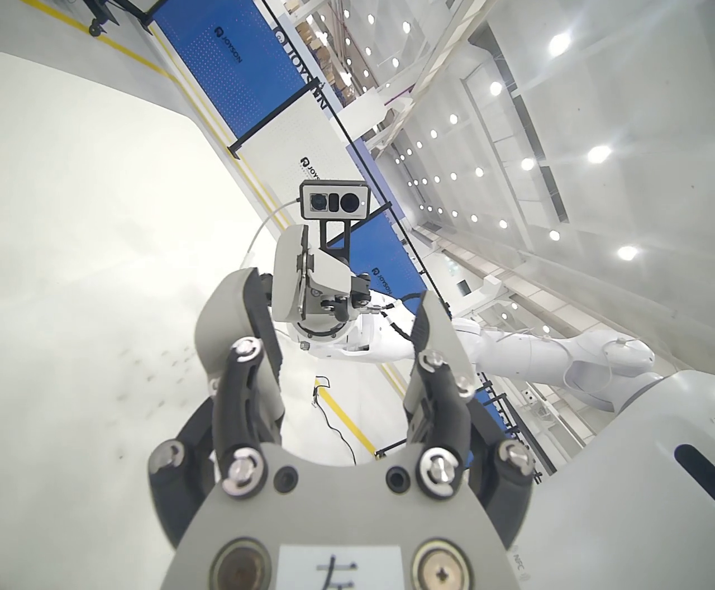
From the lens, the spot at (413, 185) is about 7.17 m away.
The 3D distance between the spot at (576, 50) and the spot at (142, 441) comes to 5.38 m.
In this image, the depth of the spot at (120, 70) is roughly 1.63 m.
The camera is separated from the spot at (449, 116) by 5.71 m.
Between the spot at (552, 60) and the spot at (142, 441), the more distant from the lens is the spot at (552, 60).
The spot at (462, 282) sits 6.49 m from the camera.
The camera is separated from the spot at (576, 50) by 3.06 m.
